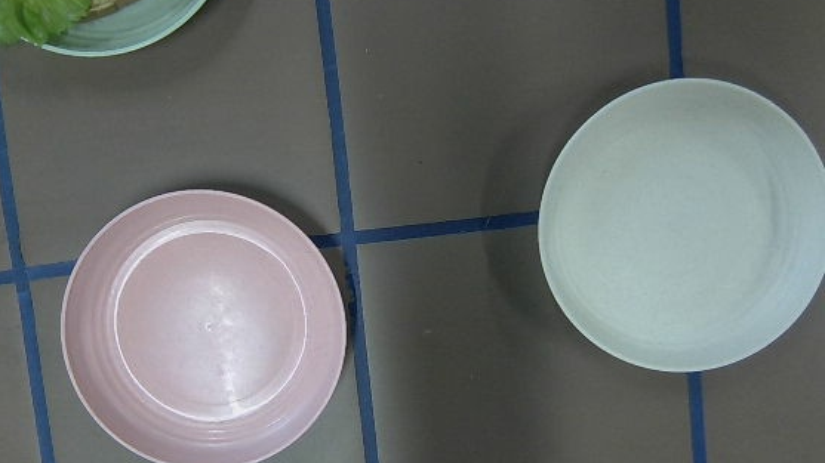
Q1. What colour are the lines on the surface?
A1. The lines are blue.

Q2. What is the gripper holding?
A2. No gripper is visible in the photo, and nothing is seen being held.

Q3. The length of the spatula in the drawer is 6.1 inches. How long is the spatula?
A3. The spatula is 6.1 inches long.

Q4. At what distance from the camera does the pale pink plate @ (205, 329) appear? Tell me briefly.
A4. The z-distance from the camera to the pale pink plate @ (205, 329) is 50.5cm.

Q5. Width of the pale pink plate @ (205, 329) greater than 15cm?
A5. yes

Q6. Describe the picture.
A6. A pink plate and a pale whitish-green plate sit on a grey surface marked with blue lines, with part of another pale green dish holding something leafy and green at the top left.

